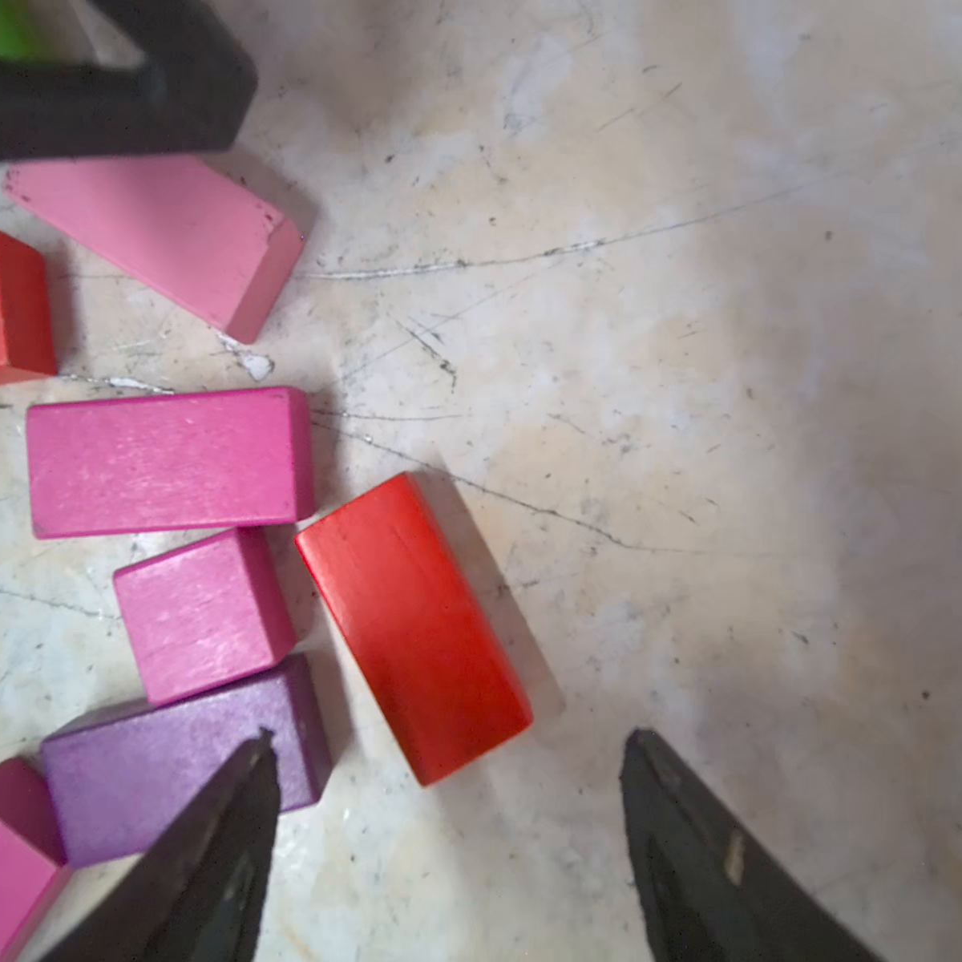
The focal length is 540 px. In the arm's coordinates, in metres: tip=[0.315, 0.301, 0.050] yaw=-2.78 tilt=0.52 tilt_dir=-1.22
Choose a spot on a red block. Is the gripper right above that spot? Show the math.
Red block: at (412, 623)
Spot straight below the gripper: (443, 726)
Error right in the picture ≈ -0.007 m
Error up in the picture ≈ 0.022 m
Picture right, in the arm's axes = (cos(yaw), sin(yaw)) = (cos(-2.78), sin(-2.78)) = (-0.935, -0.354)
Picture up, in the arm's axes = (-sin(yaw), cos(yaw)) = (0.354, -0.935)
Move = error right · picture right + error up · picture up = -0.007 · (-0.935, -0.354) + 0.022 · (0.354, -0.935) = (0.014, -0.018) m
Goal = tip + move = (0.315, 0.301) + (0.014, -0.018) = (0.329, 0.283) m
Length of the move = √(0.014² + (-0.018)²) = 0.023 m
Lined up (within 0.02 m)? 0.023 ≥ 0.02, so no
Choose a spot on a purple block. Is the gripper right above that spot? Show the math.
Purple block: at (167, 767)
Spot straight below the gripper: (443, 726)
Error right in the picture ≈ -0.062 m
Error up in the picture ≈ -0.010 m
Picture right, in the arm's axes = (cos(yaw), sin(yaw)) = (cos(-2.78), sin(-2.78)) = (-0.935, -0.354)
Picture up, in the arm's axes = (-sin(yaw), cos(yaw)) = (0.354, -0.935)
Move = error right · picture right + error up · picture up = -0.062 · (-0.935, -0.354) + (-0.010) · (0.354, -0.935) = (0.054, 0.031) m
Goal = tip + move = (0.315, 0.301) + (0.054, 0.031) = (0.369, 0.332) m
Length of the move = √(0.054² + 0.031²) = 0.062 m
Lined up (within 0.02 m)? 0.062 ≥ 0.02, so no
